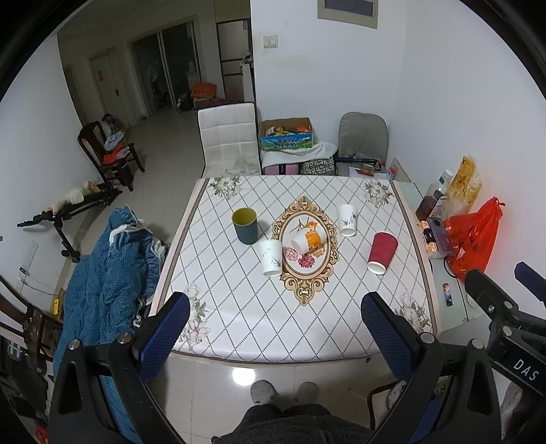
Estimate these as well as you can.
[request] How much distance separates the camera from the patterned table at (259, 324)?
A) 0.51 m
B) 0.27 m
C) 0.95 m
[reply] A)
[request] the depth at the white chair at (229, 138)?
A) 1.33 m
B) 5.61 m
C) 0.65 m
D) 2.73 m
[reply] A)
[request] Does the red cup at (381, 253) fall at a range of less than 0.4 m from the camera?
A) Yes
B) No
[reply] B)
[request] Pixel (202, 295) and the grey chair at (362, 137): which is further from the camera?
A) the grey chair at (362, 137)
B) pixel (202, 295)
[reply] A)
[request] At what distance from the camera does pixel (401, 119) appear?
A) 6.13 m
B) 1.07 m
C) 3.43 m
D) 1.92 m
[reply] B)
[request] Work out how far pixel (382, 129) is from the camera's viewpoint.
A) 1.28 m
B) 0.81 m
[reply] A)
